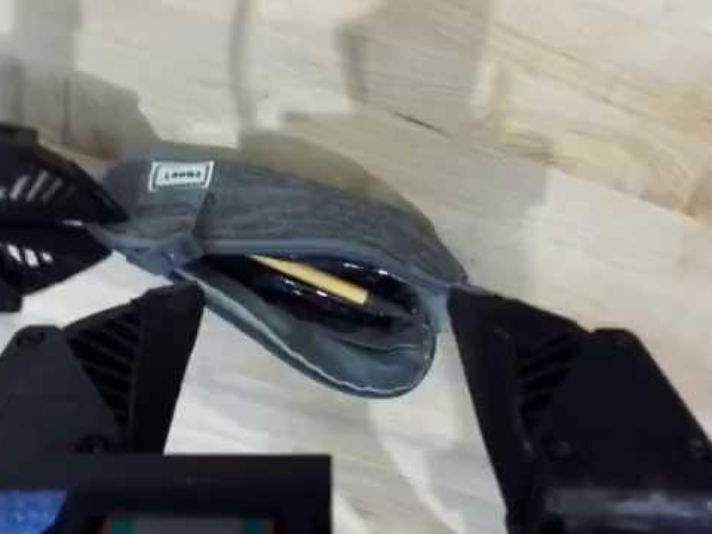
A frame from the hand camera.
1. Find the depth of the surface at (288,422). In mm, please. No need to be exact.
445 millimetres.
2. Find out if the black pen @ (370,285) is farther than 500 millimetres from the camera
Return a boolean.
False
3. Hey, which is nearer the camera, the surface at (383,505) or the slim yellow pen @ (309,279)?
The slim yellow pen @ (309,279).
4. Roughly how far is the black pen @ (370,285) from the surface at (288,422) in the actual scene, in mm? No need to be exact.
164 millimetres.
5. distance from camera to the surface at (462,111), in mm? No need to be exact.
331 millimetres.
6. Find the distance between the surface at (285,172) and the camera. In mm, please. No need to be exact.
349 millimetres.
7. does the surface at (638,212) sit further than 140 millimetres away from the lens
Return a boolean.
True
